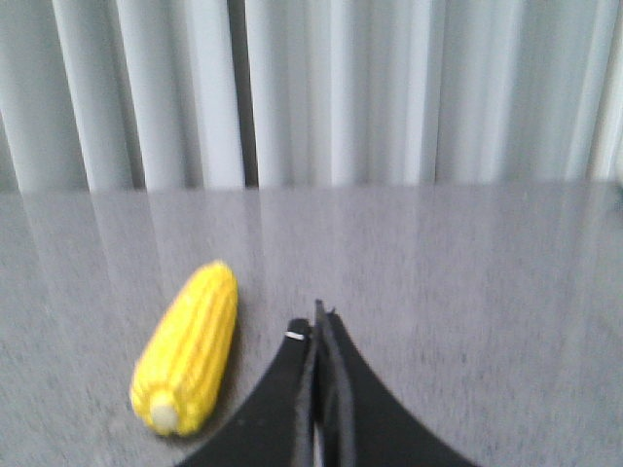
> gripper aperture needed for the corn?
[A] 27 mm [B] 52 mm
B
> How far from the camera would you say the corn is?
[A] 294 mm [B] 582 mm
A
